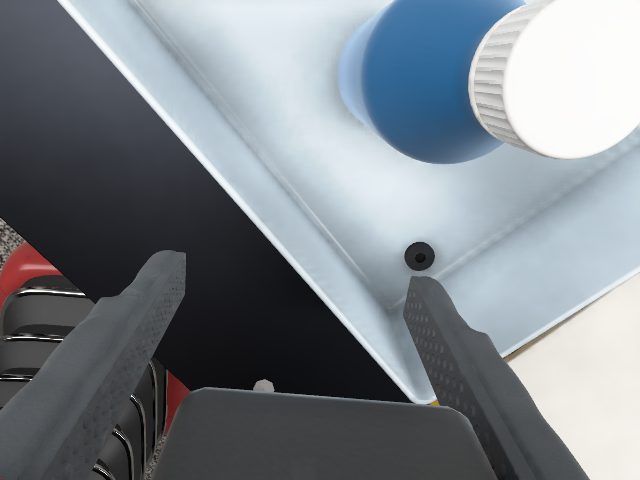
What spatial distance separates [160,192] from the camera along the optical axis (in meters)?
0.33

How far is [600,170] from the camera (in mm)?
324

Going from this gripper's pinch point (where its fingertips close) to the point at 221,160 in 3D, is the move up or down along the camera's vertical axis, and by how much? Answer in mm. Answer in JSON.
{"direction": "up", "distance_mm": 56}

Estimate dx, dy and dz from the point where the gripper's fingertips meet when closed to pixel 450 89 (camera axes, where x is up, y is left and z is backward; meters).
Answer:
(0.060, -0.046, 0.035)

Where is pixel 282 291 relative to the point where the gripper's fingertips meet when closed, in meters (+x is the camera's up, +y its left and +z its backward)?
(-0.024, 0.021, -0.189)

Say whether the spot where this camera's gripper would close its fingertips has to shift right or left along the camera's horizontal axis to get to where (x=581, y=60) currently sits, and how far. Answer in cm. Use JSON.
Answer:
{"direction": "right", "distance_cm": 6.1}

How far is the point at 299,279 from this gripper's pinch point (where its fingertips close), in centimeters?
18.6

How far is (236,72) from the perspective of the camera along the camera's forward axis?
0.30 metres

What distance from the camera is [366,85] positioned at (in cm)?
17.4

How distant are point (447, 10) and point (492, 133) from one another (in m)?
0.05

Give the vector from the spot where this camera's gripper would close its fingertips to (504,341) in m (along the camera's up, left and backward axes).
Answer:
(-0.041, -0.112, -0.091)

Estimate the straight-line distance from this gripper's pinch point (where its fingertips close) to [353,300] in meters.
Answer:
0.12

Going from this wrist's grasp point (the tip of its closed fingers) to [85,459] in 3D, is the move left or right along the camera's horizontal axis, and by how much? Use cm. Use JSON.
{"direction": "left", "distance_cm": 3.7}

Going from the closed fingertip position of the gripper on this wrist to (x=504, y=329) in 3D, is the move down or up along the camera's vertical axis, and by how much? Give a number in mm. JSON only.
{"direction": "down", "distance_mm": 35}

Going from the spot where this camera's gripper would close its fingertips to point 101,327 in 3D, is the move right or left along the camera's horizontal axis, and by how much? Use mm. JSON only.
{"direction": "left", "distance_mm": 45}

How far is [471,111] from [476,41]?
1.8cm

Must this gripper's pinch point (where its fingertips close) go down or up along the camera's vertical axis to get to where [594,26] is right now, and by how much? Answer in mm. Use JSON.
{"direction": "up", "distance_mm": 59}

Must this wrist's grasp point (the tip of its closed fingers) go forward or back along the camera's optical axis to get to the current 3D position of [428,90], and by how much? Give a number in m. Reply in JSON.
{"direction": "back", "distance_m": 0.026}

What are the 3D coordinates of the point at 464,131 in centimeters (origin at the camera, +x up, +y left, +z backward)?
(3.4, -4.5, -14.3)

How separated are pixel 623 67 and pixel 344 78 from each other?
168 millimetres
